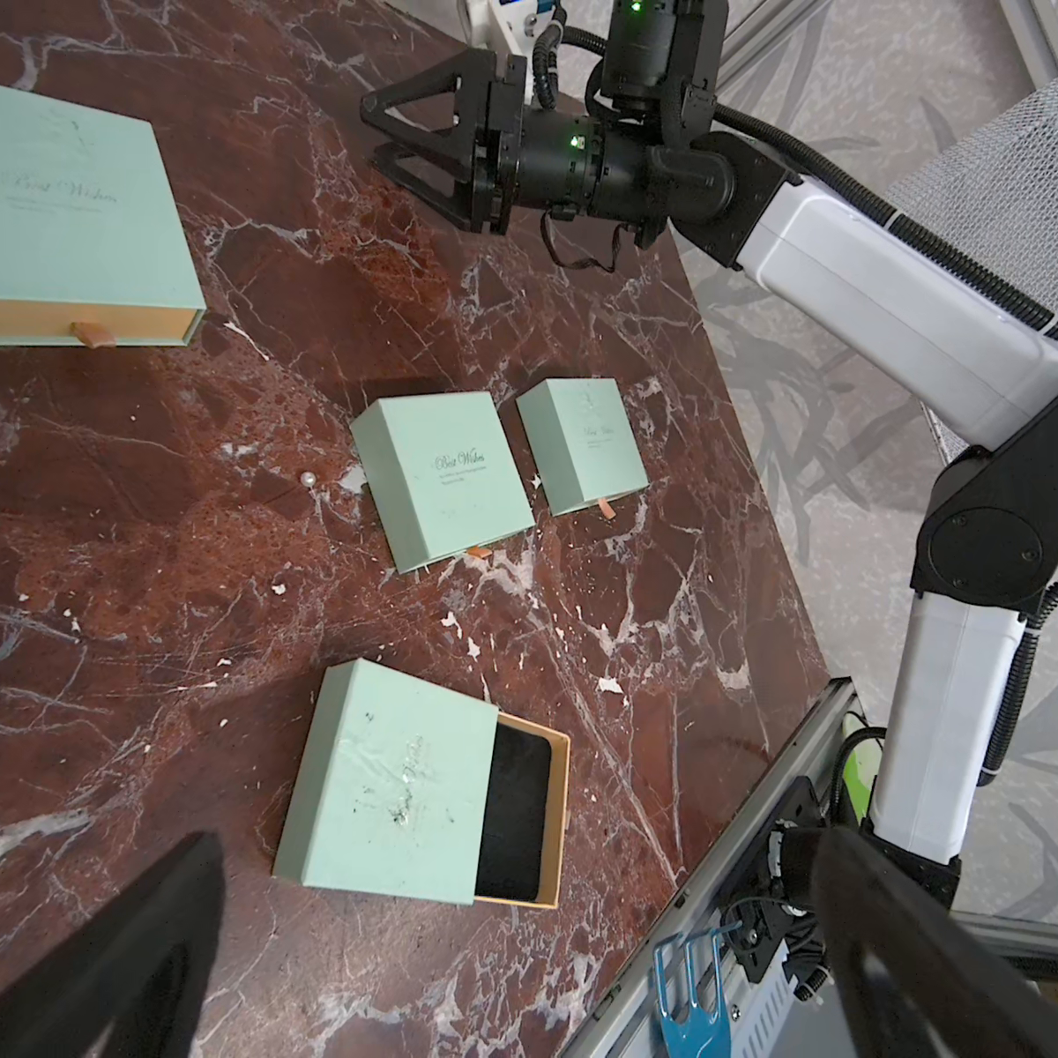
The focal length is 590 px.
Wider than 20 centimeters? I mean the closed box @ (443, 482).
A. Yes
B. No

B

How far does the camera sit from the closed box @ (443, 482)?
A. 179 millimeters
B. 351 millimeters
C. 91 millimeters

B

